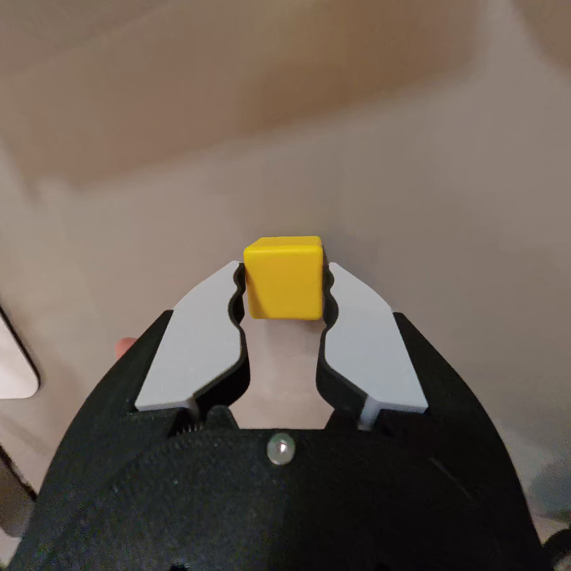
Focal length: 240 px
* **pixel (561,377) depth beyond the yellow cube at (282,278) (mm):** 44
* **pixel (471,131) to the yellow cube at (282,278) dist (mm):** 130
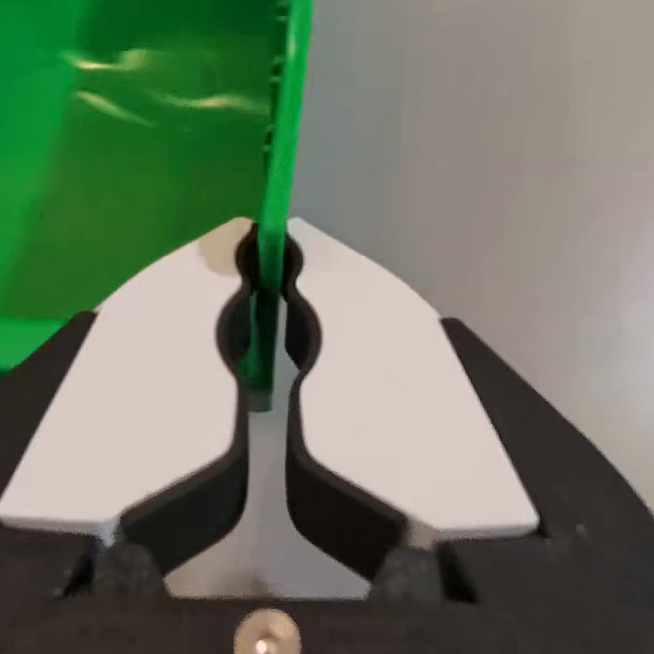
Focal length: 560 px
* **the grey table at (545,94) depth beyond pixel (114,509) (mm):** 174
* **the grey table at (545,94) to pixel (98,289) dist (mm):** 201
